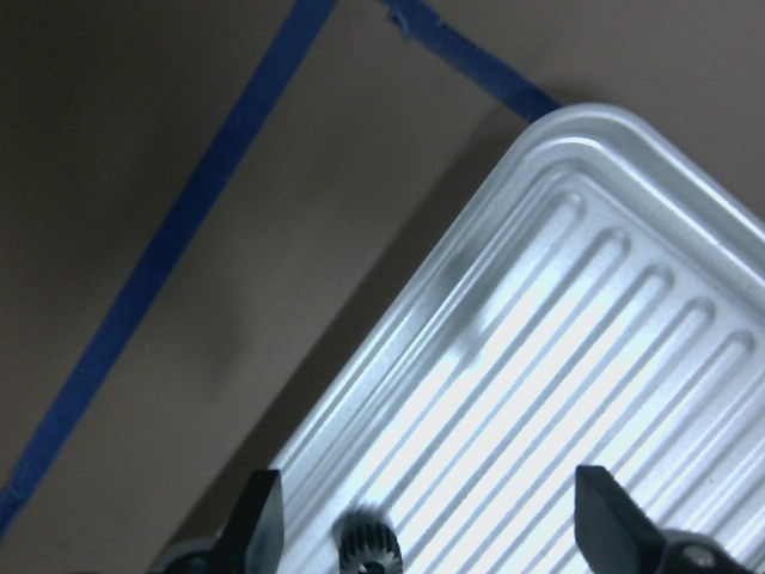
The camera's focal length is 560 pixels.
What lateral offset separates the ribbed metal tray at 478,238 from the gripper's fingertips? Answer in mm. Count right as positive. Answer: 18
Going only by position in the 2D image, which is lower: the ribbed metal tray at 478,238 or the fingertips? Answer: the fingertips
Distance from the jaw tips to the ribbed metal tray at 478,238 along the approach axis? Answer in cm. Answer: 2.7
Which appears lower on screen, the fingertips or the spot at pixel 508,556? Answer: the spot at pixel 508,556
